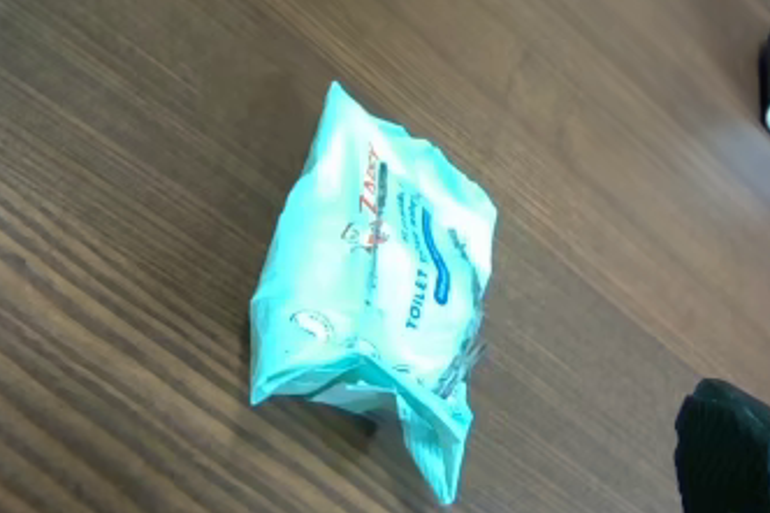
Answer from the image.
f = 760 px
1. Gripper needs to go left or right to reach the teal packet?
Right.
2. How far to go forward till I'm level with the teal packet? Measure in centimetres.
10.1 cm.
